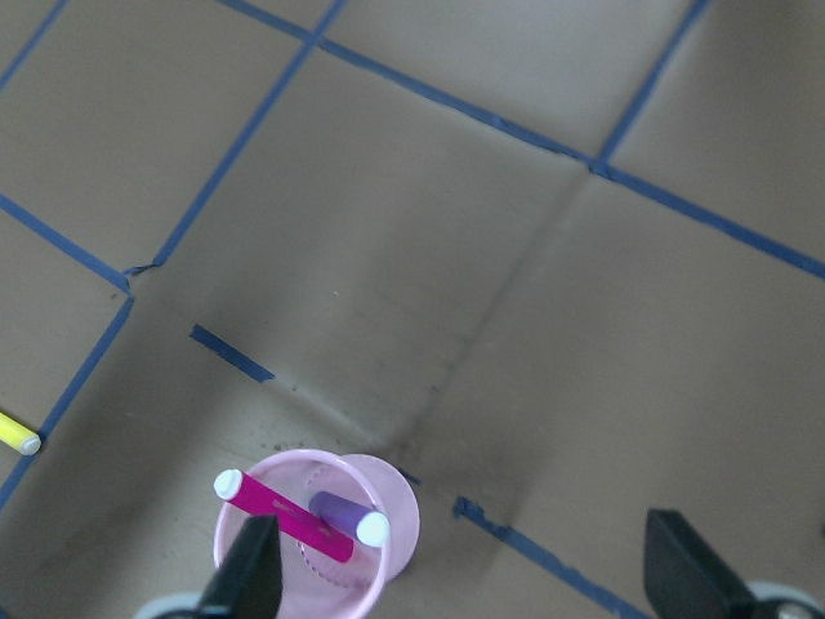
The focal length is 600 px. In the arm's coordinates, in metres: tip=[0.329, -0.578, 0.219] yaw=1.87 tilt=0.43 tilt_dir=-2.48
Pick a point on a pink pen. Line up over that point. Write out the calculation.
Pink pen: pixel (239, 489)
Where the gripper would land: (495, 510)
Error right in the picture ≈ -0.114 m
Error up in the picture ≈ 0.013 m
Picture right, in the arm's axes = (cos(yaw), sin(yaw)) = (cos(1.87), sin(1.87)) = (-0.295, 0.956)
Picture up, in the arm's axes = (-sin(yaw), cos(yaw)) = (-0.956, -0.295)
Move = error right × picture right + error up × picture up = -0.114 × (-0.295, 0.956) + 0.013 × (-0.956, -0.295) = (0.021, -0.113) m
New position = tip + move = (0.329, -0.578) + (0.021, -0.113) = (0.350, -0.691) m
Distance to move = √(0.021² + (-0.113)²) = 0.115 m
Lined up before the move (within 0.02 m)? 0.115 ≥ 0.02, so no
